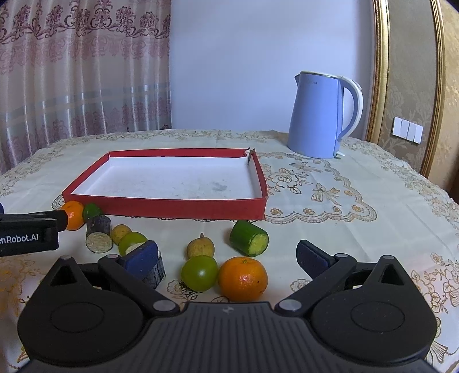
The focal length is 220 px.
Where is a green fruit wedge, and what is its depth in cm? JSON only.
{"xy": [247, 237], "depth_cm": 22.0}
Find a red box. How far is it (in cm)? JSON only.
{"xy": [212, 184], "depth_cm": 36.6}
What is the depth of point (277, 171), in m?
0.433
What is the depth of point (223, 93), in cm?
116.8
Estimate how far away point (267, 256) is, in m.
0.229
